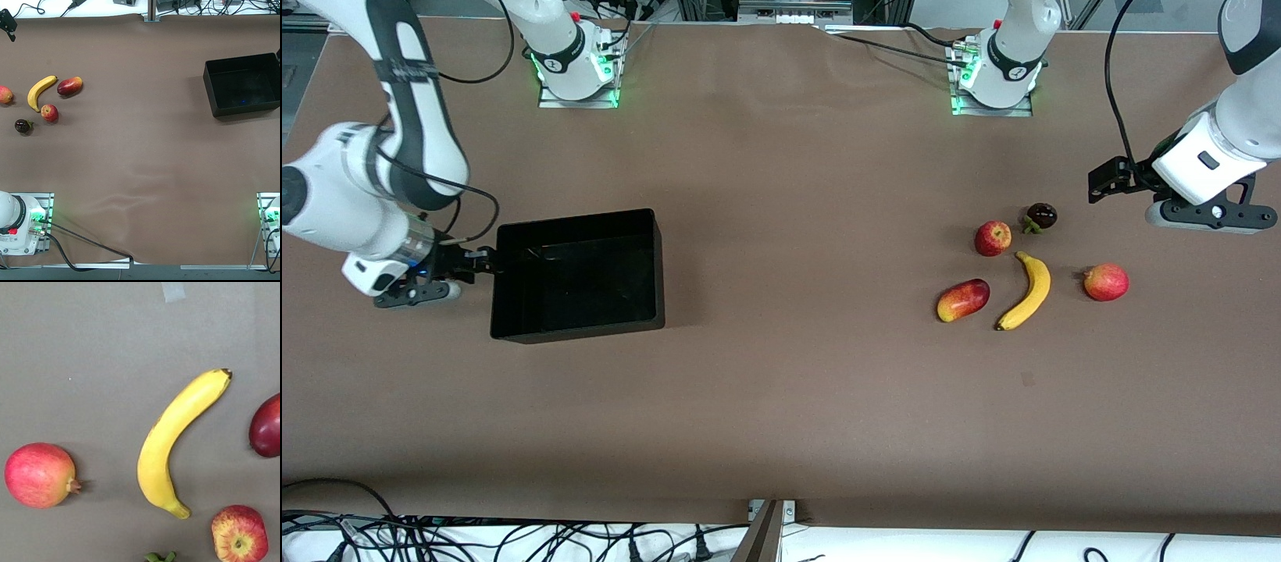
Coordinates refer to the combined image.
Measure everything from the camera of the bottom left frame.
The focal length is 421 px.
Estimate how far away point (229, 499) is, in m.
0.537
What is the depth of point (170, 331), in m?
0.490
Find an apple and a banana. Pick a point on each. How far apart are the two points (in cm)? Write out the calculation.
Apple: pixel (239, 535), depth: about 48.2 cm
Banana: pixel (172, 438), depth: about 48.4 cm
Gap across the image: about 13.6 cm
Depth gap = 48.4 - 48.2 = 0.2 cm
Distance = sqrt(gap across the image^2 + depth gap^2) = sqrt(13.6^2 + 0.2^2) = 13.6 cm
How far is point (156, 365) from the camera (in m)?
0.500
